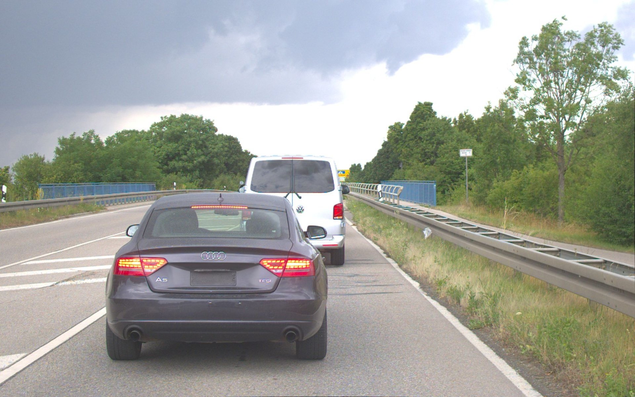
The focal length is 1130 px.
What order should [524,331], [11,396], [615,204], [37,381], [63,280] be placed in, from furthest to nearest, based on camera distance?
[615,204], [63,280], [524,331], [37,381], [11,396]

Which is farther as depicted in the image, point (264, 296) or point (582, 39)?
point (582, 39)

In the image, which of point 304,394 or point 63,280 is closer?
point 304,394

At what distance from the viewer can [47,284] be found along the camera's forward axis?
1632cm

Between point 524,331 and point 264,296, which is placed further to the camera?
point 524,331

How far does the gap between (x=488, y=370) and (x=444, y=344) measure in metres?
1.57

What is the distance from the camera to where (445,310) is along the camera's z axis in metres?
13.4

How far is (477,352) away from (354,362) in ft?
4.30

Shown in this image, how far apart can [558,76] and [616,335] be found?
26611mm

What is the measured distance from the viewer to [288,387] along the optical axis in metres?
8.43

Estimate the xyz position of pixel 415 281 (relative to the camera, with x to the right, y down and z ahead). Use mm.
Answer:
(1546, 1321, 17420)

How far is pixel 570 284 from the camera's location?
35.4ft

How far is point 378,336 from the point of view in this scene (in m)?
11.2

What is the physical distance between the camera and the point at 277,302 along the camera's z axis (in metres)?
8.52

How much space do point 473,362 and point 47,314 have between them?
17.5 feet

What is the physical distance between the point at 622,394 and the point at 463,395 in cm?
136

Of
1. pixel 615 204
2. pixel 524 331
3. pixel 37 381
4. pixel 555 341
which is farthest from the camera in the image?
pixel 615 204

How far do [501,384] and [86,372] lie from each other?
3262mm

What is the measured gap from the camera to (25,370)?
9.06 m

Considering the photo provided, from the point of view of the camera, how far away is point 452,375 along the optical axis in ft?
29.3

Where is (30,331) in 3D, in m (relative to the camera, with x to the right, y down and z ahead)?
(-2.85, 1.36, 11.33)

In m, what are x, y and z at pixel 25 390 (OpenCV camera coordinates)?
(-2.12, 1.43, 8.32)

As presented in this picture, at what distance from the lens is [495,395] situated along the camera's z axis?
811 cm
